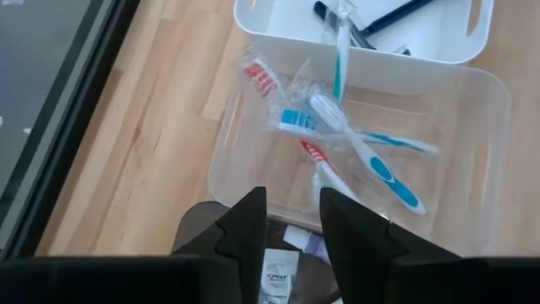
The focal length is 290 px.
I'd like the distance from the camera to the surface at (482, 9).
21.7 centimeters

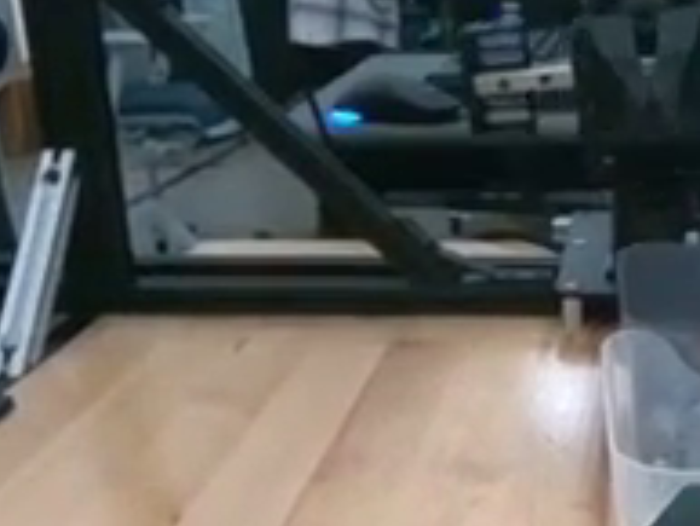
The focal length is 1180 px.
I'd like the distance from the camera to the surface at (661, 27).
54.4 centimeters

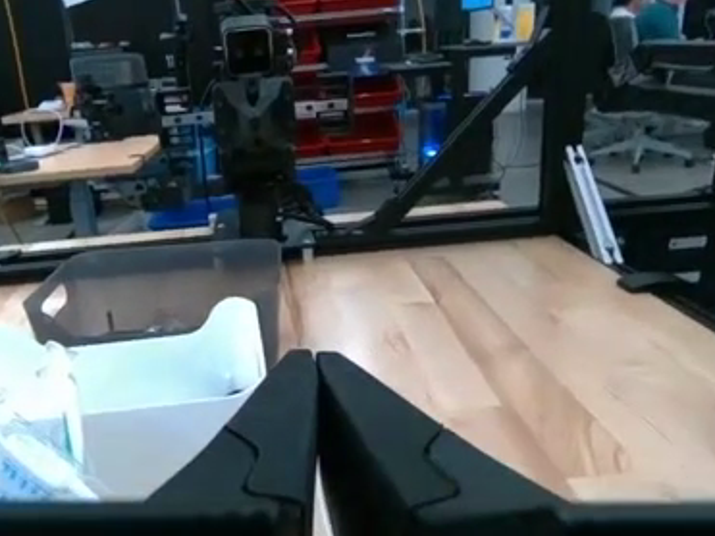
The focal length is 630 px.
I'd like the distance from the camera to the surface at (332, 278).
68.7 centimeters

